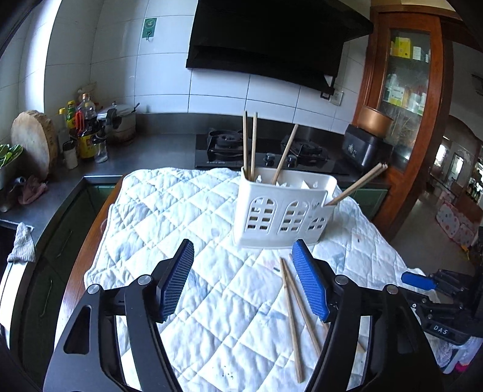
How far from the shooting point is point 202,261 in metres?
0.316

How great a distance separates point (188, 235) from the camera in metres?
0.363

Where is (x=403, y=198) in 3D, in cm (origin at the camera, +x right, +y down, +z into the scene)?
(98.6, 1.6, 82.7)

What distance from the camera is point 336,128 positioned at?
3.963 ft

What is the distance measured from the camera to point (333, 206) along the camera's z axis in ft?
1.104

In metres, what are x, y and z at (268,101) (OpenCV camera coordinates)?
(0.161, -0.570, 1.027)

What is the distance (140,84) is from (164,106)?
205 mm

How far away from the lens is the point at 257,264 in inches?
13.01

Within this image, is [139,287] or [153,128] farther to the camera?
[153,128]

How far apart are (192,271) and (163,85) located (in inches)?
38.86

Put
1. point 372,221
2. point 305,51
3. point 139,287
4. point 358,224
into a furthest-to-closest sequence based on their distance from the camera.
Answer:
point 372,221 > point 305,51 > point 358,224 > point 139,287

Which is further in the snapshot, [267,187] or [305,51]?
[305,51]

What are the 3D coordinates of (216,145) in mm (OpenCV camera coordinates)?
(-114, -230, 821)

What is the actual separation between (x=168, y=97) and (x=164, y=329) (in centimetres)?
106.3

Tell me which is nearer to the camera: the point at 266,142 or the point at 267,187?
the point at 267,187

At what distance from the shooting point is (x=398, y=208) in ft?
2.836

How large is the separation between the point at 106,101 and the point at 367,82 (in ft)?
5.781

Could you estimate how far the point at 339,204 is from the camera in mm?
546

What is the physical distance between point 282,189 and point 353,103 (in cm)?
131.6

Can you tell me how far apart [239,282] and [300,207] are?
165 mm

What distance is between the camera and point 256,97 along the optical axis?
100.1cm

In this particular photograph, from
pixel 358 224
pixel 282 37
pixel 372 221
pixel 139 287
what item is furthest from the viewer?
pixel 372 221

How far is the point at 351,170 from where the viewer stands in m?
0.920
